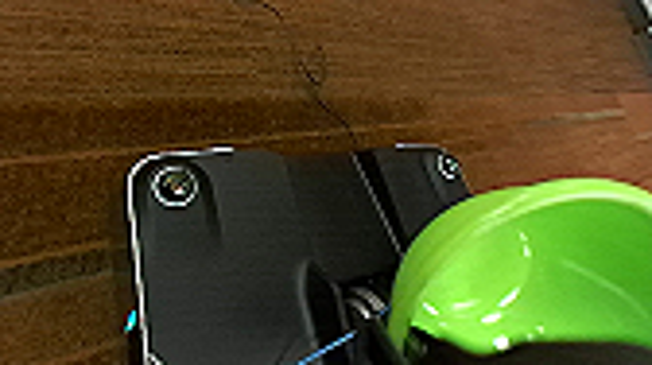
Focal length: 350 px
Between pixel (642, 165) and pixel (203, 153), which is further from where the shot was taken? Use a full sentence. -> Depth comparison of pixel (203, 153) and pixel (642, 165): the farther is pixel (642, 165).
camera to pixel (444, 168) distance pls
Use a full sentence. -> From where the picture was taken, pixel (444, 168) is about 0.763 meters away.
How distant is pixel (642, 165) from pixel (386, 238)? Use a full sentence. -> The estimated distance from pixel (642, 165) to pixel (386, 238) is 2.441 meters.
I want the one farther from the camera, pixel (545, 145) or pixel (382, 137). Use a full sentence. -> Between pixel (545, 145) and pixel (382, 137), the object deeper in the scene is pixel (545, 145).
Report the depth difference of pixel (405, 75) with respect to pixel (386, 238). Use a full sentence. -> Taking pixel (386, 238) as the reference, pixel (405, 75) is farther away by 0.624 meters.
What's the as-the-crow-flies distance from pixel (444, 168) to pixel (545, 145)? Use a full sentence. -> Between pixel (444, 168) and pixel (545, 145), the distance is 1.158 meters.
